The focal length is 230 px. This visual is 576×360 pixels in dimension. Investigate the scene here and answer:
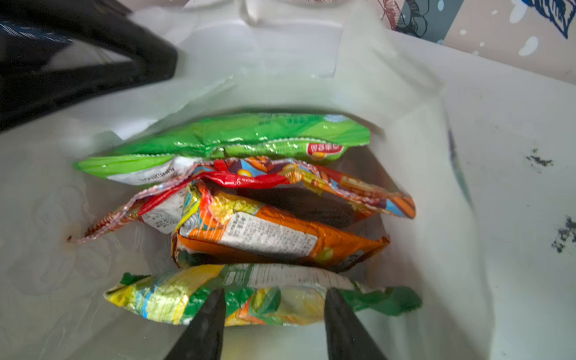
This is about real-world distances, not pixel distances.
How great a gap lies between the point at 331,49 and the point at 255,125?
0.177 ft

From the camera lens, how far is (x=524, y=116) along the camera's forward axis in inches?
14.06

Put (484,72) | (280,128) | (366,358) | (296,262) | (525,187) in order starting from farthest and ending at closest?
(484,72) > (525,187) > (296,262) > (280,128) > (366,358)

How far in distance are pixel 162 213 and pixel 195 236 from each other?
0.122ft

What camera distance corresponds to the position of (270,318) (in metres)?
0.116

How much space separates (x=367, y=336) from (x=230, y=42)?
11.2 cm

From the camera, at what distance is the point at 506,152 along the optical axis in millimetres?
343

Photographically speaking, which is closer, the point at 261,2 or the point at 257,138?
the point at 261,2

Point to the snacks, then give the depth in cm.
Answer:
(229, 139), 12.6 cm

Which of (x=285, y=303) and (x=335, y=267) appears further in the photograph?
(x=335, y=267)

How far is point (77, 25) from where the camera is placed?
0.064 meters

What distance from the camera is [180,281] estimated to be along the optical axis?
12.3cm

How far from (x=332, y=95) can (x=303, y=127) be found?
0.023m

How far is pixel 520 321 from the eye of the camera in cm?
27.7

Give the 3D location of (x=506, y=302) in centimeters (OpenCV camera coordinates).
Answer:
(25.2, 13.2, 28.4)

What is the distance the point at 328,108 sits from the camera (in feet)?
0.444

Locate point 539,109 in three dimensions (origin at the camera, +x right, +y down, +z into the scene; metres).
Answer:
(0.373, -0.099, 0.358)

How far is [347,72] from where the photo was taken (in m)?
0.110
